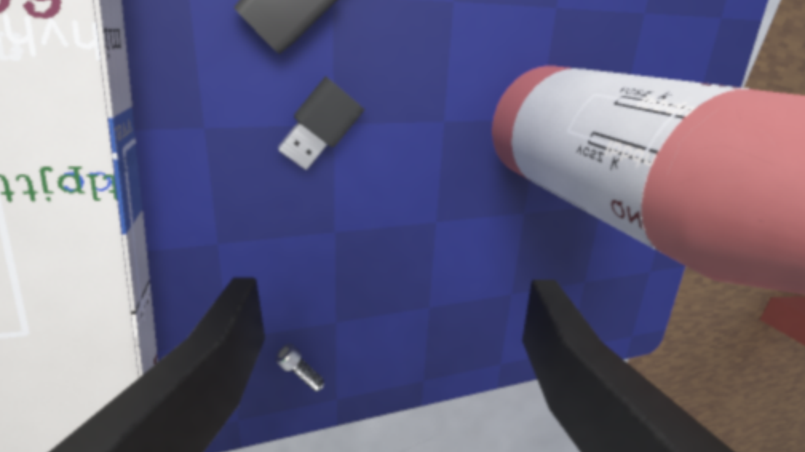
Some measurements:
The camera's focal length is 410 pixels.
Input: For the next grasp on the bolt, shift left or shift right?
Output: Left
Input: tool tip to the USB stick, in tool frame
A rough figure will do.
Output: Left 3 centimeters, up 4 centimeters and forward 5 centimeters
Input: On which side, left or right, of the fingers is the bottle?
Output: Right
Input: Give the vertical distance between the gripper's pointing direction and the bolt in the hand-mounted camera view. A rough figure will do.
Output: Down 7 centimeters
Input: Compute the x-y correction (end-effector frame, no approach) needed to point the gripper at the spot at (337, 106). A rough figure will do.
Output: Left 2 centimeters and up 4 centimeters
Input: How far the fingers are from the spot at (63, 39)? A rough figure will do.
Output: 11 centimeters
